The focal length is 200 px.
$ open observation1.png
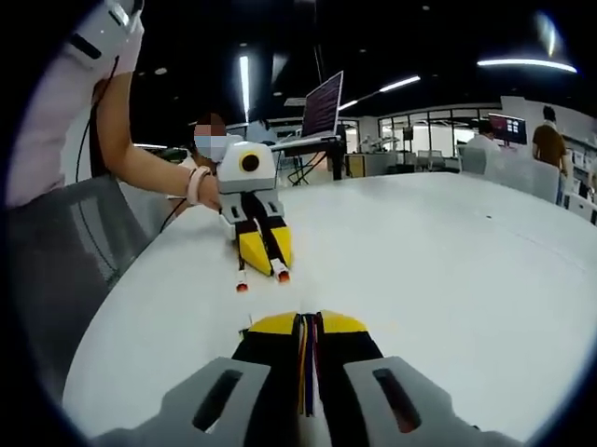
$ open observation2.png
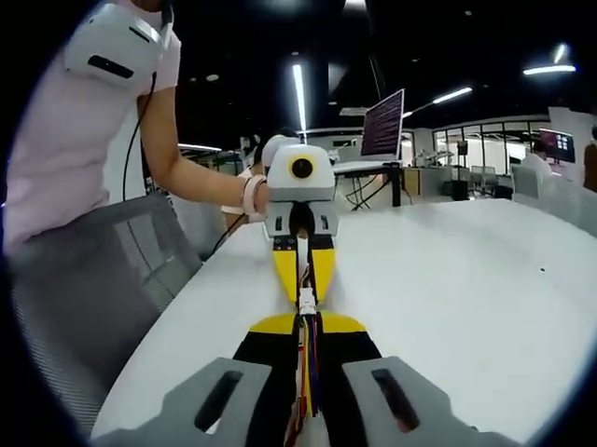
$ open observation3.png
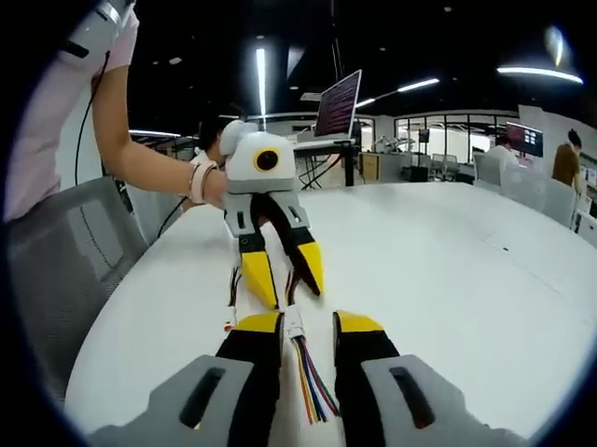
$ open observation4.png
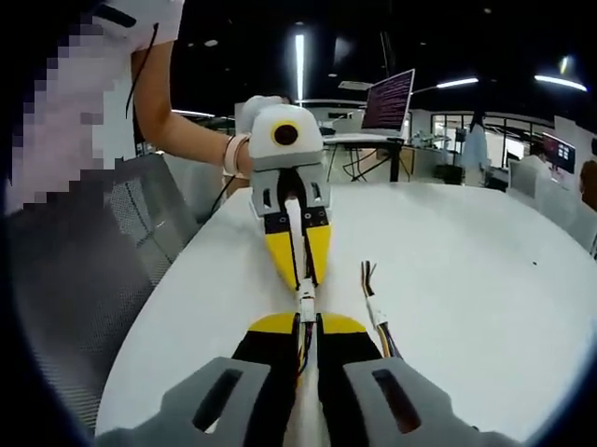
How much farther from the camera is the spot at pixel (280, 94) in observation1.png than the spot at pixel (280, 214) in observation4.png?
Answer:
155.7 in
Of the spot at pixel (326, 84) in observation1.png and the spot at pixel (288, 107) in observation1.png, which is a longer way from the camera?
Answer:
the spot at pixel (288, 107) in observation1.png
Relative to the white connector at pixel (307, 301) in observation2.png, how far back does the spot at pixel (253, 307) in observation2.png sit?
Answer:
about 3.4 in
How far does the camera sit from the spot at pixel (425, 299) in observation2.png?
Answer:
about 7.5 in
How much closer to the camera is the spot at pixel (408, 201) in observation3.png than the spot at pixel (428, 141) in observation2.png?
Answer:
169.4 in
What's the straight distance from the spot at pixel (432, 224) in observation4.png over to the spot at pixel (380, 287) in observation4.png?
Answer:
about 8.5 in
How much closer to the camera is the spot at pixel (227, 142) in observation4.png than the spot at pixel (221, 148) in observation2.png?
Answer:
199.5 in
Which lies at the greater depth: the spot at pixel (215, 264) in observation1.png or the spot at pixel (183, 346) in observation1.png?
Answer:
the spot at pixel (215, 264) in observation1.png
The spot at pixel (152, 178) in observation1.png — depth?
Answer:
about 10.4 in
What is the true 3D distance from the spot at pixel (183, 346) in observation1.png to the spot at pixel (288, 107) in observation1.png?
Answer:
about 238.4 in
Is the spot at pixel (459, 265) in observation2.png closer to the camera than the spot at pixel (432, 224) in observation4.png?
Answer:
yes
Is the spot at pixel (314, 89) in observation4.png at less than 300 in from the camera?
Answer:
yes
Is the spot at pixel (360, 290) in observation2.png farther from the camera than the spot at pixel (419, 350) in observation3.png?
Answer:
yes
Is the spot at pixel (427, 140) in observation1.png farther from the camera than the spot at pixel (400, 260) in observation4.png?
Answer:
yes
